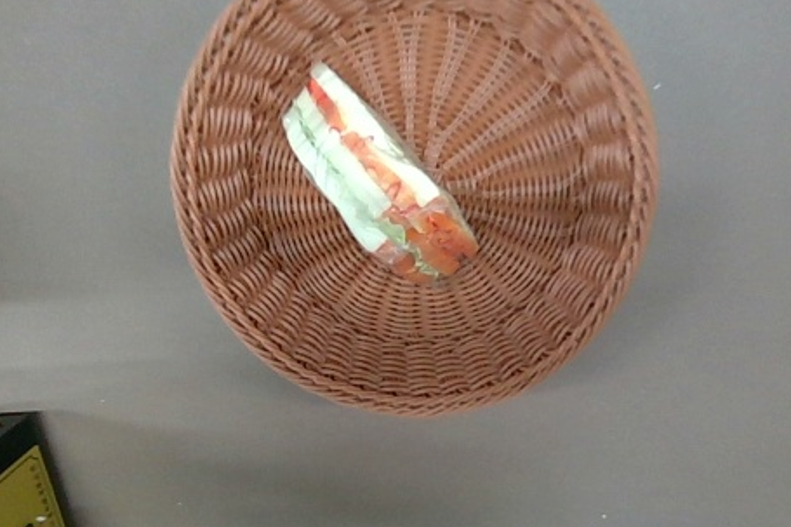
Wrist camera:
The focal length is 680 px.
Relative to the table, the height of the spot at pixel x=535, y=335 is 1.4 inches.
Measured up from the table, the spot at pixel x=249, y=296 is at 1.7 inches.
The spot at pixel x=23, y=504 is 2.1 inches above the table.
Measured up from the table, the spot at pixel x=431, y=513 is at 0.0 inches.
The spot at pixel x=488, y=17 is 0.6 inches above the table.
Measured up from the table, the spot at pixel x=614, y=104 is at 1.8 inches.
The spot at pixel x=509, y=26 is 0.7 inches above the table.
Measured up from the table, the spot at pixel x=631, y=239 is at 2.2 inches.
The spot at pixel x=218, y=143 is 1.3 inches above the table.
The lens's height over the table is 18.3 inches.
